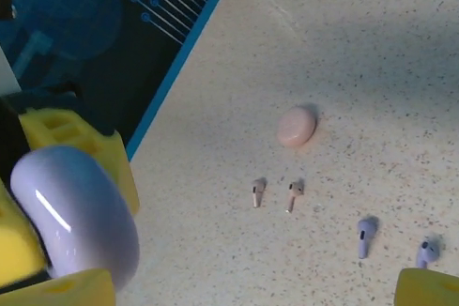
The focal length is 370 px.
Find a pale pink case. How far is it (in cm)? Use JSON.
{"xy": [296, 124], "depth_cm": 41.2}
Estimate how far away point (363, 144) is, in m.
0.361
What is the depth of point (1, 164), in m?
0.157
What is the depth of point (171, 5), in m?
0.777
